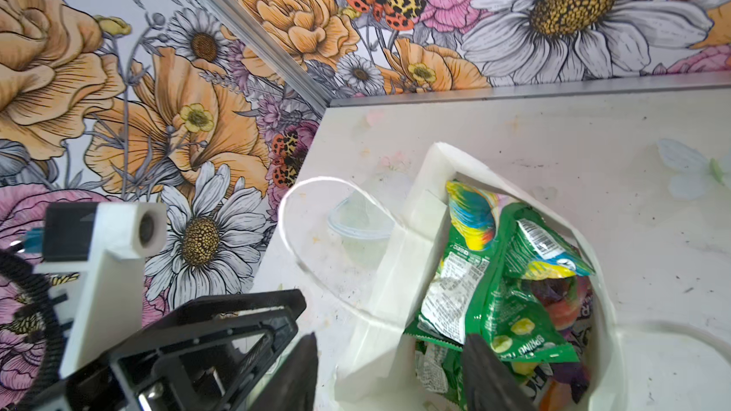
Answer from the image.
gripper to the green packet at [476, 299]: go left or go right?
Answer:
The answer is right.
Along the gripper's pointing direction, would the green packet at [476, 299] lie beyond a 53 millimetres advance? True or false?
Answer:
True.
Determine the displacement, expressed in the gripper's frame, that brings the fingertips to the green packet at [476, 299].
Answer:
Move the gripper 67 millimetres to the right, 80 millimetres down and 94 millimetres forward.
